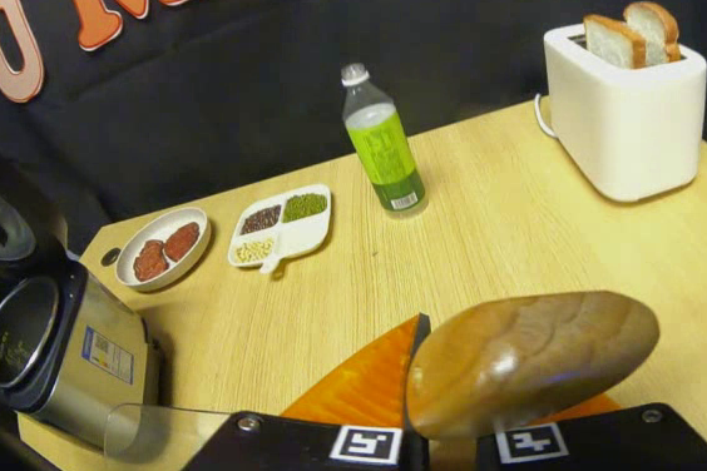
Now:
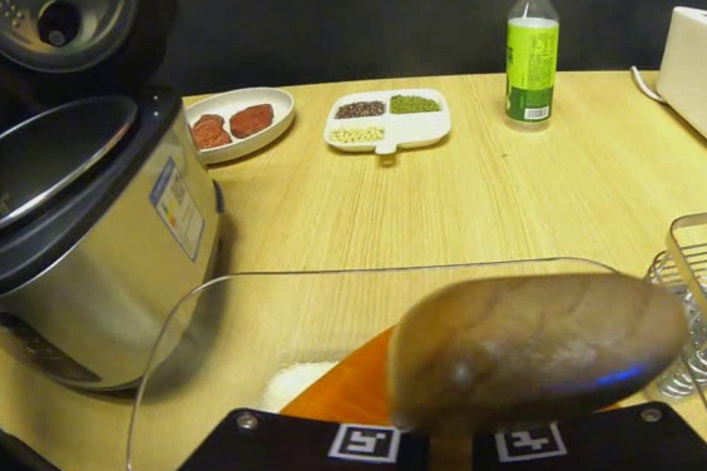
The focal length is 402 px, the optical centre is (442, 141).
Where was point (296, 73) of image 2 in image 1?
[218, 179]
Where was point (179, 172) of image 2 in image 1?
[98, 332]
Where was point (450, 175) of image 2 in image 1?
[324, 284]
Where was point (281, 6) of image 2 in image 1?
[184, 120]
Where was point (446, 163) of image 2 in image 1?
[324, 270]
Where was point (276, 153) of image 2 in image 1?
[199, 273]
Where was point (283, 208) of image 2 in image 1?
[203, 326]
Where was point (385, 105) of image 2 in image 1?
[281, 211]
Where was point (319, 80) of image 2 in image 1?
[236, 184]
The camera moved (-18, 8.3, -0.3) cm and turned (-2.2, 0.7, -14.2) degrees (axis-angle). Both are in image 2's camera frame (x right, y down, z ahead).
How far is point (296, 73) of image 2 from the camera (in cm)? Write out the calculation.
In image 1: (218, 179)
Lens distortion: too large to triangulate
Depth ≈ 71.0 cm
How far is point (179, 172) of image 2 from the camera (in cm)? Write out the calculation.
In image 1: (98, 332)
Lens distortion: too large to triangulate
Depth ≈ 22.5 cm
